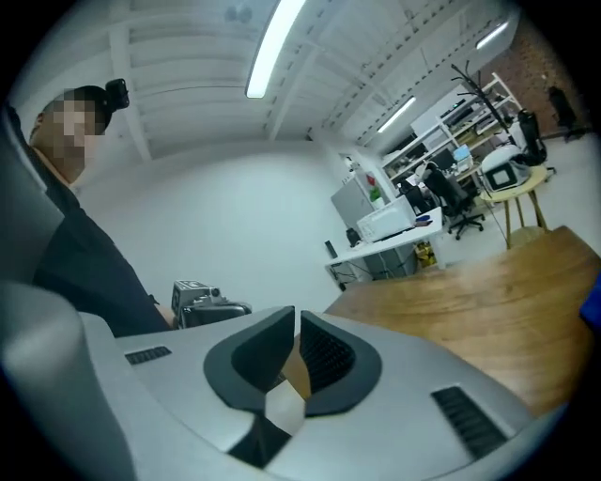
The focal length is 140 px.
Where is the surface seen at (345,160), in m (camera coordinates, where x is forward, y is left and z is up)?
(2.248, -0.830, 1.396)

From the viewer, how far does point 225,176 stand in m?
1.49

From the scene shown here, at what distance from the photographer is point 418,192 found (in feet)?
6.93

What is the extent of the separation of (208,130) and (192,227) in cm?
133.9

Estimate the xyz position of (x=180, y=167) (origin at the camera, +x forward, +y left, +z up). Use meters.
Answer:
(1.279, 1.362, 0.839)

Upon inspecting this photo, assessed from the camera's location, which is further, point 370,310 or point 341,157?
point 341,157

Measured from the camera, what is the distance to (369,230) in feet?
4.13

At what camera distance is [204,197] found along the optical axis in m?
1.31

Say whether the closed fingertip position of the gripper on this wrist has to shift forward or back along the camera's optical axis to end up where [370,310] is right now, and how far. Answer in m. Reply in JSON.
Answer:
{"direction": "forward", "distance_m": 0.389}

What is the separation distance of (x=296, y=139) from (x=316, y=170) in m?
0.87

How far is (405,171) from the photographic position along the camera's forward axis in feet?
9.70

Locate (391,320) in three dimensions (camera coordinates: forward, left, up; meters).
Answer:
(0.380, -0.305, -0.265)

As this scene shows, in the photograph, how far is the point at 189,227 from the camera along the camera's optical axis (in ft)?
3.84

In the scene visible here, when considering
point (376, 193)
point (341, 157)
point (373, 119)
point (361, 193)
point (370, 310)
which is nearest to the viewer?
point (370, 310)

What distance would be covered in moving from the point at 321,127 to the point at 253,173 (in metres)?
1.91

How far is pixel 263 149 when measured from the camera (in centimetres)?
185.2

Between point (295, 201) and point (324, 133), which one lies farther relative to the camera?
point (324, 133)

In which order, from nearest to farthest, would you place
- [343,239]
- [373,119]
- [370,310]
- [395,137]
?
[370,310] → [343,239] → [373,119] → [395,137]

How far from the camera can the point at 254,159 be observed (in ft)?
5.69

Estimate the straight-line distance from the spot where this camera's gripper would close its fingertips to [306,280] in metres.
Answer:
1.45

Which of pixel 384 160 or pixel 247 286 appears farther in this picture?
pixel 384 160

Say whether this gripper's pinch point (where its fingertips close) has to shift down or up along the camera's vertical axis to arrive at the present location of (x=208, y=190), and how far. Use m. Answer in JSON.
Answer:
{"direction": "up", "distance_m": 0.589}

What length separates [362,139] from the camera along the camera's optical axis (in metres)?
3.36

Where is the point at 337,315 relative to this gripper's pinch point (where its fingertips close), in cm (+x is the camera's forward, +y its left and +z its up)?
(48.9, -18.9, -29.3)

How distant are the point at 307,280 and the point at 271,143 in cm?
206.9

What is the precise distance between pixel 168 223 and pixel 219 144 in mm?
1254

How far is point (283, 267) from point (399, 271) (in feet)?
4.81
